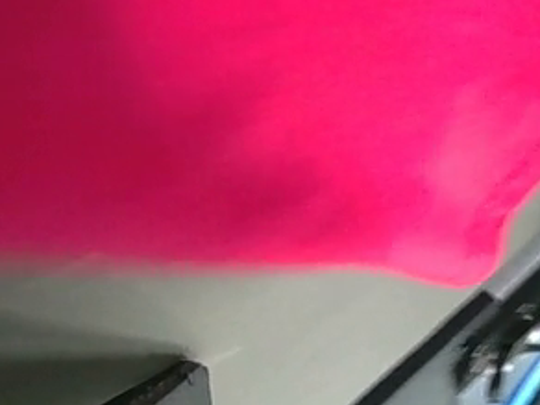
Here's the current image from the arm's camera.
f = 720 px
From the look of it, the surface at (350, 337) is 22 centimetres from the camera.
Between the surface at (479, 220) and the surface at (503, 113), the lens is nearest to the surface at (503, 113).
The distance between the lens and the surface at (335, 246) is 15 centimetres.
